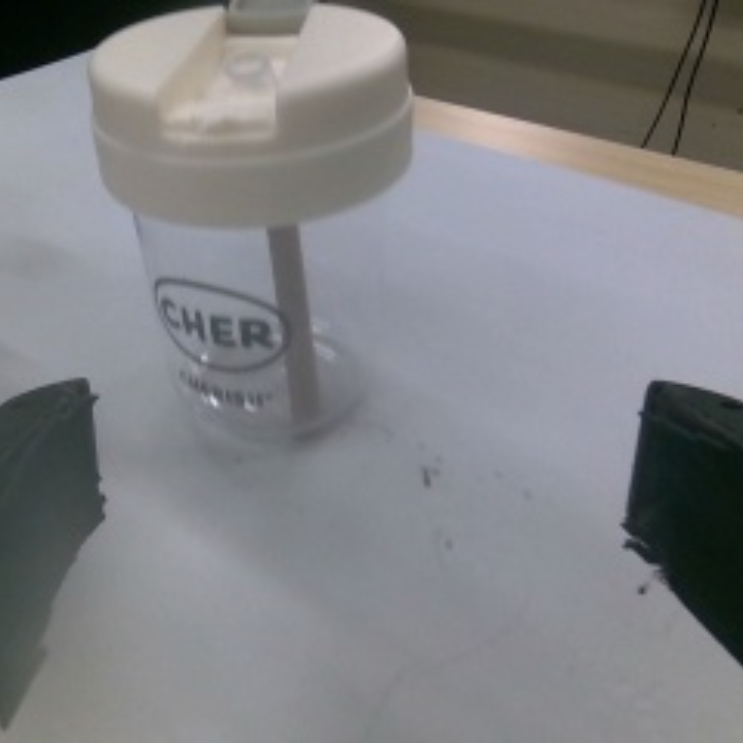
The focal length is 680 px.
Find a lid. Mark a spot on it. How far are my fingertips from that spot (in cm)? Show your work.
Where the fingertips would meet: pixel (355, 410), depth ~ 11.2 cm
Lid: pixel (255, 97), depth ~ 14.4 cm
Forward = object depth - fingertip depth = 14.4 - 11.2 = 3.2 cm
Right of the fingertips ~ -1.9 cm
Down from the fingertips ~ -6.5 cm
Distance = sqrt(forward**2 + right**2 + down**2) = sqrt(3.2**2 + (-1.9)**2 + (-6.5)**2) = 7.5 cm
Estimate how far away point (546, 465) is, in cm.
20.8
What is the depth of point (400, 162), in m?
0.16
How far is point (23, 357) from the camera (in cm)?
25.8
